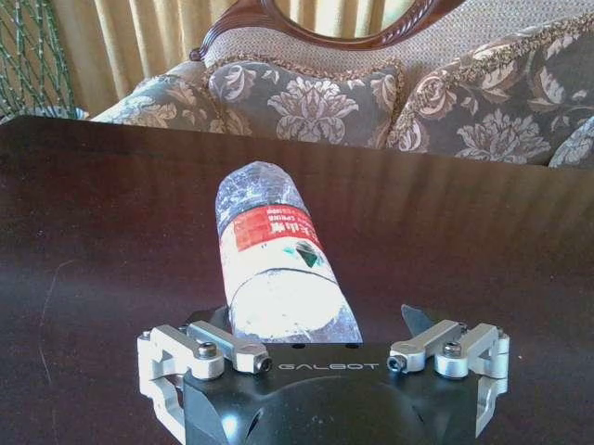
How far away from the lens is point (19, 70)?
1.47 m

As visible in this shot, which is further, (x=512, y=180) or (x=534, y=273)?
(x=512, y=180)

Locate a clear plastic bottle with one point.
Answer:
[279,269]

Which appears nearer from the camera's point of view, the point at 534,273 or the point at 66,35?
the point at 534,273

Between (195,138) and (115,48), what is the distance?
207.0 centimetres

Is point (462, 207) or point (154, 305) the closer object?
point (154, 305)

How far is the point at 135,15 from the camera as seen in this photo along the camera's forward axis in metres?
1.94

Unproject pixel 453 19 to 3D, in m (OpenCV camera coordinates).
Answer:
(0.557, -0.750, 1.318)

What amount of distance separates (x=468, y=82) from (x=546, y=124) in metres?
0.29

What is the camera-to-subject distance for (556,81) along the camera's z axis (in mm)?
1143

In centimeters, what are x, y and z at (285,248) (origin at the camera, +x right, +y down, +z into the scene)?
(-0.8, 1.2, 19.8)

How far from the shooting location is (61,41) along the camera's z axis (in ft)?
6.79

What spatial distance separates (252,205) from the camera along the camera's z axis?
0.23 metres

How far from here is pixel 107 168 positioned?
37.5 cm

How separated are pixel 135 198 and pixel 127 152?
99 millimetres

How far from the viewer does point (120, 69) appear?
2126 mm

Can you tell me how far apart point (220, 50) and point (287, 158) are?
1.23 m

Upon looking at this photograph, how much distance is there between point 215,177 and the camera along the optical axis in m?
0.37
